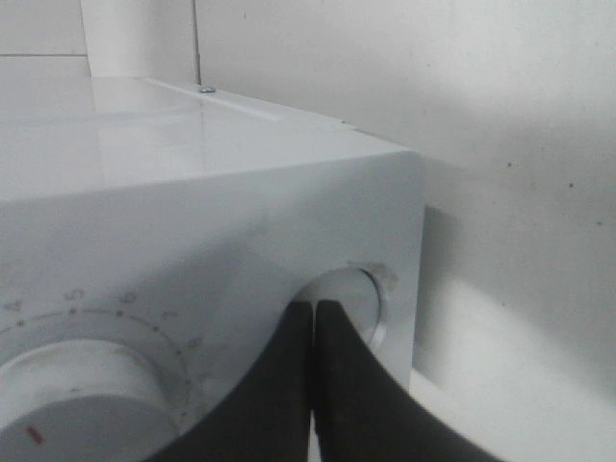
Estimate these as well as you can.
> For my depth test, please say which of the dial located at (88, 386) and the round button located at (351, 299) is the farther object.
the round button
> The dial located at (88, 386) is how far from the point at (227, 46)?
roughly 23.6 centimetres
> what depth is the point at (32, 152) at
roughly 11.1 centimetres
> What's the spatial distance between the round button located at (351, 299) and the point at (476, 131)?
roughly 5.7 centimetres
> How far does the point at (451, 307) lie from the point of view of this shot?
roughly 15.1 centimetres
